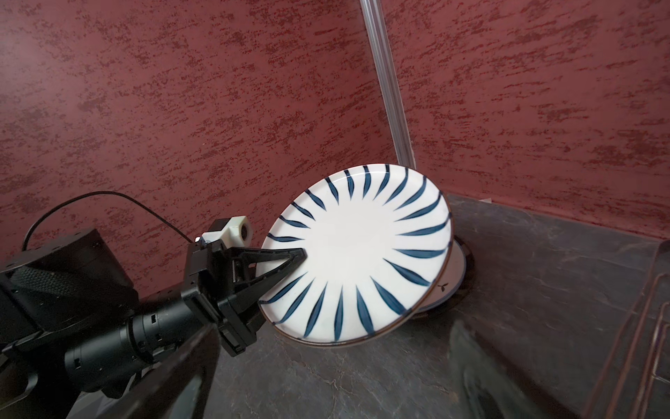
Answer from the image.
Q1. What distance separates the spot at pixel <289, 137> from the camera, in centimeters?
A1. 56.7 centimeters.

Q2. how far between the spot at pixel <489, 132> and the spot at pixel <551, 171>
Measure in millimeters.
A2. 126 millimeters.

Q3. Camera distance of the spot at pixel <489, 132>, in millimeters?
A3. 485 millimeters.

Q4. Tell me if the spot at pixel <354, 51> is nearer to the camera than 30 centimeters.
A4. No.

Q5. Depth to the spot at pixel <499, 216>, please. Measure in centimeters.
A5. 47.5 centimeters.

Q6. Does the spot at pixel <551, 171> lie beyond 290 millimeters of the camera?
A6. Yes.

